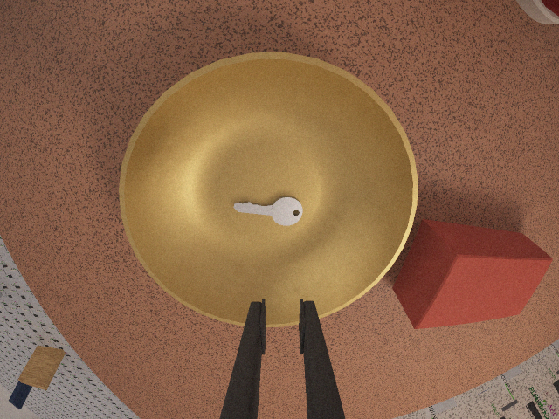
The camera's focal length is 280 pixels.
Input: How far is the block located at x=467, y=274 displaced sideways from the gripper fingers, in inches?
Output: Right 4.8 in
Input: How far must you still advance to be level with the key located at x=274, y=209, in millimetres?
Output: Approx. 77 mm
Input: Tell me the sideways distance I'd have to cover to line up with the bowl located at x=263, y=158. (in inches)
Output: Left 0.4 in
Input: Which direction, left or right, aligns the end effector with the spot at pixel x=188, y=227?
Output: Left
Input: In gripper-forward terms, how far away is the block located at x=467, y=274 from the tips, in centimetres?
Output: Approx. 4.5 cm
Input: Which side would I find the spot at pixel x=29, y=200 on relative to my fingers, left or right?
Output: Left
